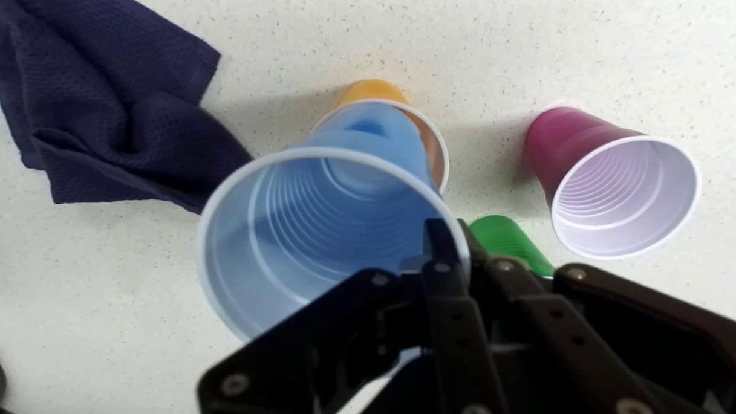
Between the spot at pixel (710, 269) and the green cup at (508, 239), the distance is 25cm.
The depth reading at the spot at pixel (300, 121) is 39cm.
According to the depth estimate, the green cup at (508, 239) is 38cm from the camera.
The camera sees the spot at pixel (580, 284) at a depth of 12cm.
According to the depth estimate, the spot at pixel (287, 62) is 37cm from the camera.
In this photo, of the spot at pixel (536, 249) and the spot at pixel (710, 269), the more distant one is the spot at pixel (710, 269).
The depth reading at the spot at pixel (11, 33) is 30cm.
